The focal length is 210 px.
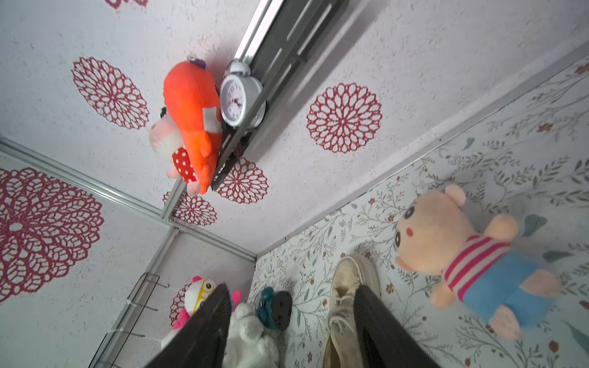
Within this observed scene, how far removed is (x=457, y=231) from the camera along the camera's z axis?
0.261 m

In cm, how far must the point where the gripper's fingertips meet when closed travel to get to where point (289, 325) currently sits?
55.5

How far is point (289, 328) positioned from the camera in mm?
545

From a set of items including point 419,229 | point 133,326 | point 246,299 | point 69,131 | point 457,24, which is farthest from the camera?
point 246,299

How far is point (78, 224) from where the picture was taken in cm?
68.0

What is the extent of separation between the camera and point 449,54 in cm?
37.2

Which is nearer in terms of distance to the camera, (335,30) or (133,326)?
(335,30)

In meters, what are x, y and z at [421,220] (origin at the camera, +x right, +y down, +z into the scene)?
(0.183, 0.054, 0.291)

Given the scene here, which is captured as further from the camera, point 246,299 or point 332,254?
point 246,299

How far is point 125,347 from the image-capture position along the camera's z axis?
23.91 inches

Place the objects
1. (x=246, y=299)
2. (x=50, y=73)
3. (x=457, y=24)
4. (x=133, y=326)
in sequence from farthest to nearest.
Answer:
(x=246, y=299), (x=133, y=326), (x=50, y=73), (x=457, y=24)

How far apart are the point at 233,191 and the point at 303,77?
0.426m

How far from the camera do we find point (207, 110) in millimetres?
360

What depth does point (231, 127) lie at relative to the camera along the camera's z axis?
1.307 feet

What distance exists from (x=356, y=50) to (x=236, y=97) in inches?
9.46

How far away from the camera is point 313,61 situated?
40.8 centimetres

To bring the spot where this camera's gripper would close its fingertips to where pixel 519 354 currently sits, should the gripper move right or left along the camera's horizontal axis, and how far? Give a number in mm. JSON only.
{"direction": "right", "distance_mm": 252}

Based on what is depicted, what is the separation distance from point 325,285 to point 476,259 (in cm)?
34.7

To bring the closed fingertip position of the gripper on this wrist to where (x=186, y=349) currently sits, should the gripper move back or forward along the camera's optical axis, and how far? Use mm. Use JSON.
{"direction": "back", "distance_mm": 35}

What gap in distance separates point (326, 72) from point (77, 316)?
0.907 meters

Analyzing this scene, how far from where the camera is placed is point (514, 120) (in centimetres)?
34.0

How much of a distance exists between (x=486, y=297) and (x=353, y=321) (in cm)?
19.1

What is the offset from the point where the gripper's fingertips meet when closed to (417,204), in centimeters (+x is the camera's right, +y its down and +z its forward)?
(18.9, -1.6, 21.5)

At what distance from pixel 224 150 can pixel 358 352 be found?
0.404 metres

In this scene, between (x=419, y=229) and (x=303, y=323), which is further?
(x=303, y=323)

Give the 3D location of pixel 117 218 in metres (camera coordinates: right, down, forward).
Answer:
(-0.639, 0.132, 0.750)

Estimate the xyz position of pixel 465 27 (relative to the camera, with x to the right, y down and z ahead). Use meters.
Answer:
(0.291, -0.239, 0.343)
